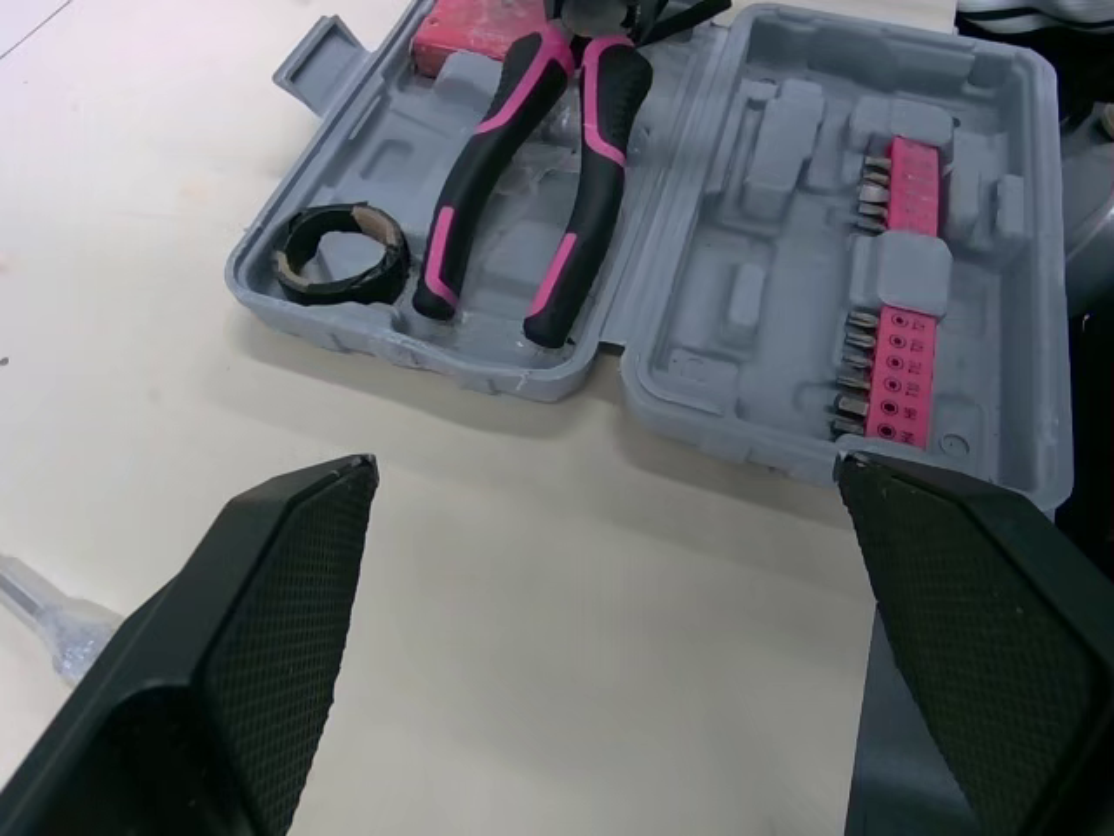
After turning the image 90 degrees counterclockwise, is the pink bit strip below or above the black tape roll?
Above
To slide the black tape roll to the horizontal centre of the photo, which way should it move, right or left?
Right
